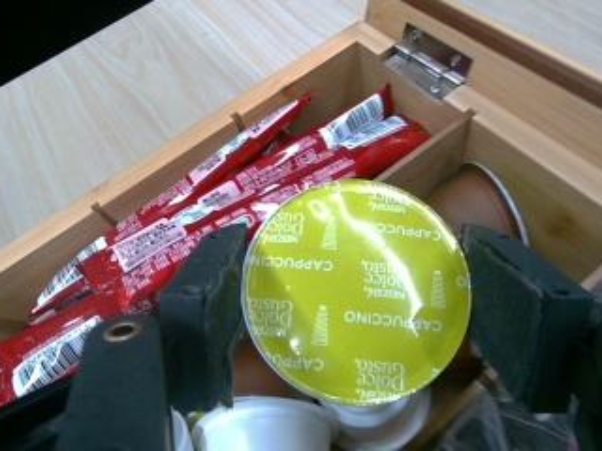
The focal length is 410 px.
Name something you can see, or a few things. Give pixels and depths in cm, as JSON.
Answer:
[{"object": "brown capsule", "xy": [473, 200], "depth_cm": 15.5}]

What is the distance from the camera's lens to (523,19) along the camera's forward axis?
0.279 meters

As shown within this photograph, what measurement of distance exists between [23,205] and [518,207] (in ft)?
1.003

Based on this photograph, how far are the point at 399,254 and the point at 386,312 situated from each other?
0.48 inches

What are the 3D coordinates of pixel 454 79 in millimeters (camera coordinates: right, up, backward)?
(63, 60, -165)

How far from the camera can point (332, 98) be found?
20.2cm

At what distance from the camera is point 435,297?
0.079m

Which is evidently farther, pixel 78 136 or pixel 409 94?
pixel 78 136

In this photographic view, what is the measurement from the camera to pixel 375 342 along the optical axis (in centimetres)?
7.7

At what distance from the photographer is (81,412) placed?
0.048 meters

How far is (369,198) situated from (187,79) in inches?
10.89

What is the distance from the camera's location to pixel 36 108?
341mm

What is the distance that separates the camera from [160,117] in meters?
0.305

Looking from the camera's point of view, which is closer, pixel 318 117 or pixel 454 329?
pixel 454 329

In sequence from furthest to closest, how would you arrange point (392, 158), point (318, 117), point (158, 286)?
point (318, 117), point (392, 158), point (158, 286)

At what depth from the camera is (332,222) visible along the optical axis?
86 mm

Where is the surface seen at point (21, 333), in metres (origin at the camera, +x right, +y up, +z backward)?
(-0.100, -0.039, -0.150)

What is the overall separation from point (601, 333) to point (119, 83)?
0.360 m
